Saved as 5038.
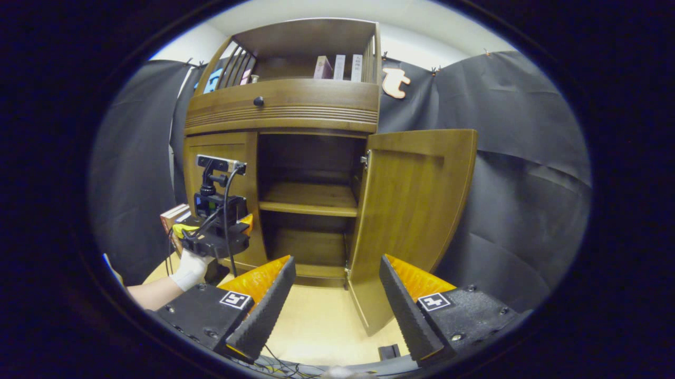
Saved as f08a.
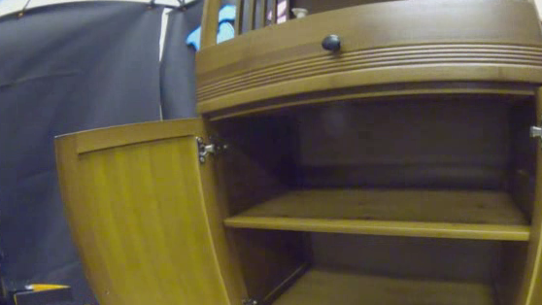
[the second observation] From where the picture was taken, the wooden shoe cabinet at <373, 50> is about 0.41 m away.
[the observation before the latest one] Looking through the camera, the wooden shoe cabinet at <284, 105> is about 0.34 m away.
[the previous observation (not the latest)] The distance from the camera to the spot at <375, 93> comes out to 0.34 m.
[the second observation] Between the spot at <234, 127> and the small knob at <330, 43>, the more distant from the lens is the spot at <234, 127>.
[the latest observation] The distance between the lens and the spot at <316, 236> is 0.88 m.
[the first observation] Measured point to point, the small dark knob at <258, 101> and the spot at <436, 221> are 0.45 m apart.
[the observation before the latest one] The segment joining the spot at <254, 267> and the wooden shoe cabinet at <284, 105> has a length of 0.60 m.
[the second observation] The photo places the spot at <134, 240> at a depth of 0.45 m.
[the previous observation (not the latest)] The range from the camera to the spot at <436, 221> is 0.17 m.
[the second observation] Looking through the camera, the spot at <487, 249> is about 0.61 m away.
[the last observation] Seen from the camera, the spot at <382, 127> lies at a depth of 0.76 m.
